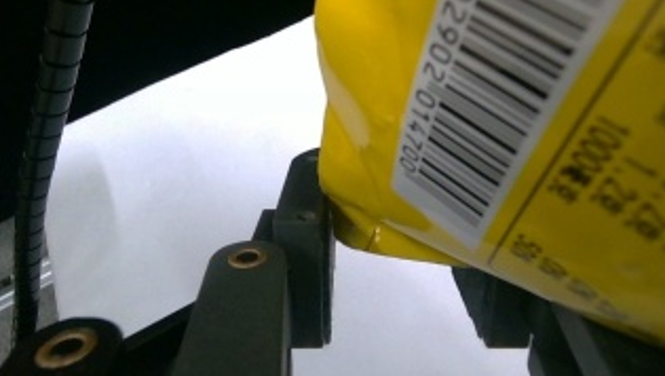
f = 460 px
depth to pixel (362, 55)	6.4cm.
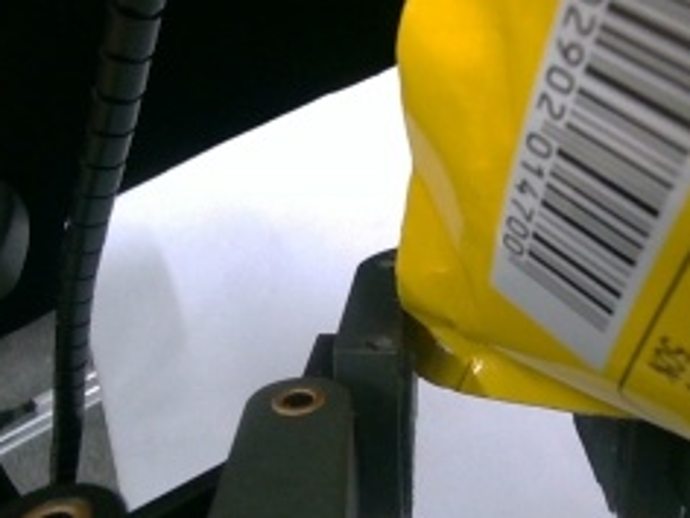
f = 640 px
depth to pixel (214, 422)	26.9cm.
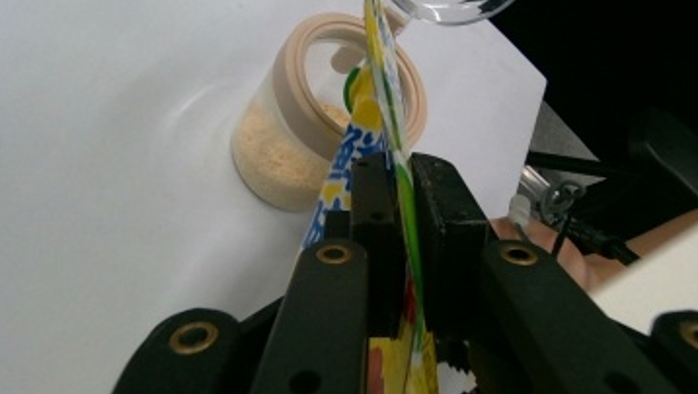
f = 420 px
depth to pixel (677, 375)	5.6cm.
